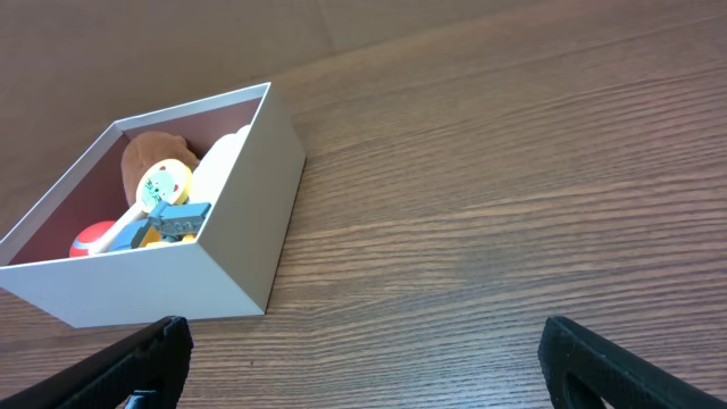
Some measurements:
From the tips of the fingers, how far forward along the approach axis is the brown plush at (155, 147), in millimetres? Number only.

266

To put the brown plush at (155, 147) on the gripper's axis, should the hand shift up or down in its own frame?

down

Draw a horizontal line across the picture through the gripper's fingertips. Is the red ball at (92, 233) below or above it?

above

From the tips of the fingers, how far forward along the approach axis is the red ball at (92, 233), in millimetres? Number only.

200

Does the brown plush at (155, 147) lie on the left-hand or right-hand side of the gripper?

left

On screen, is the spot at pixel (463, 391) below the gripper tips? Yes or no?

yes

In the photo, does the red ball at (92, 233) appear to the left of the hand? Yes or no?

yes

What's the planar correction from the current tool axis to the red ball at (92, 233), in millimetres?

230 left; 82 down

